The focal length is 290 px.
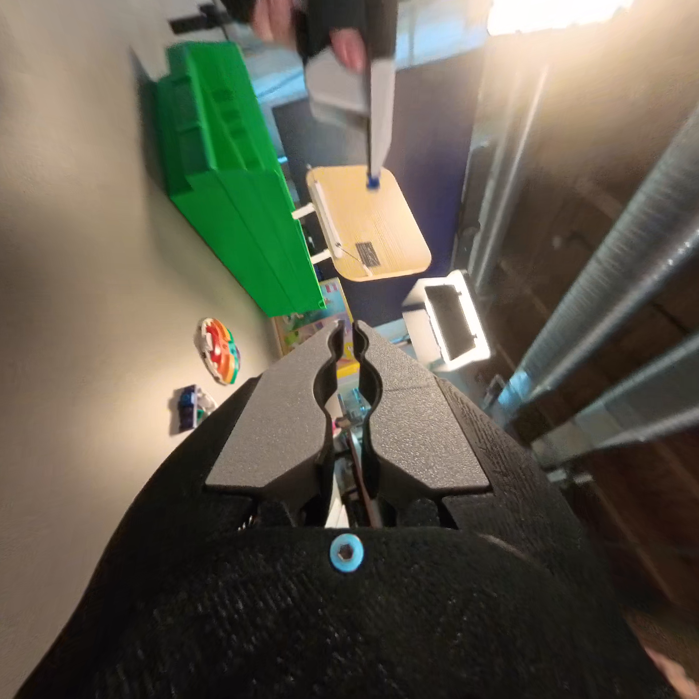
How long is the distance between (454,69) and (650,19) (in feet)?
5.184

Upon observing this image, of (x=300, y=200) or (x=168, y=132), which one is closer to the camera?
(x=168, y=132)

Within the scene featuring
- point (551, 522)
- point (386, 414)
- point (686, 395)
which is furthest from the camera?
point (686, 395)

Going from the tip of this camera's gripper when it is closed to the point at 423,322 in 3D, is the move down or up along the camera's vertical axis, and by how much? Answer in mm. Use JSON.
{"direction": "up", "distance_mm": 70}

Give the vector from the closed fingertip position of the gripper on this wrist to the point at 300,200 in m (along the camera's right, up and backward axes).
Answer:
(-0.257, 0.774, -1.397)

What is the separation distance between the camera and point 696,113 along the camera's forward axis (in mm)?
1322

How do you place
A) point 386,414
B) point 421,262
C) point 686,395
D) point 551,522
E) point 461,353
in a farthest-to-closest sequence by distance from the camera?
1. point 686,395
2. point 421,262
3. point 461,353
4. point 386,414
5. point 551,522

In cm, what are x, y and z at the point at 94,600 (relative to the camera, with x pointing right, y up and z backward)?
(-4.2, -4.1, -4.8)

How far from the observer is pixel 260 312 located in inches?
18.61

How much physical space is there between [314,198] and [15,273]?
2.185 feet

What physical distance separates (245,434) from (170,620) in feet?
0.125

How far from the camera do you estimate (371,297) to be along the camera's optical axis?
7.407 ft

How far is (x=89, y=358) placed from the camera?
135 mm

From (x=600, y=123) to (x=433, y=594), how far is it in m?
3.314

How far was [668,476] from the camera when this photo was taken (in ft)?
9.133

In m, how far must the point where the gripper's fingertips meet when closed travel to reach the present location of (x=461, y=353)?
0.542

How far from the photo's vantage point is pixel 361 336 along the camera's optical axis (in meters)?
0.120

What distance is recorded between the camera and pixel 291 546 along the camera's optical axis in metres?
0.051

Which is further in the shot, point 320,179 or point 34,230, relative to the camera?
point 320,179

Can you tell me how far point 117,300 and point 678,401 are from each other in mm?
2874

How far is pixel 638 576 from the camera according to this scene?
10.813ft

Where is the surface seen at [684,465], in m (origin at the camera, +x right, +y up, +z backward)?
(2.784, -0.959, -2.434)

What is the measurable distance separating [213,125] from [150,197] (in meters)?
0.231

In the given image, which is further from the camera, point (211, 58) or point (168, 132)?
point (211, 58)

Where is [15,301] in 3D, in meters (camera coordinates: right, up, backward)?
(-0.127, 0.018, -0.112)

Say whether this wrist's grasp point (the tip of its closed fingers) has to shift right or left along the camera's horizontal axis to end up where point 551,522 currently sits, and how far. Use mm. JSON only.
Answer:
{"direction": "right", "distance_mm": 40}

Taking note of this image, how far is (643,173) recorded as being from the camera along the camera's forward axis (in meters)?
2.029
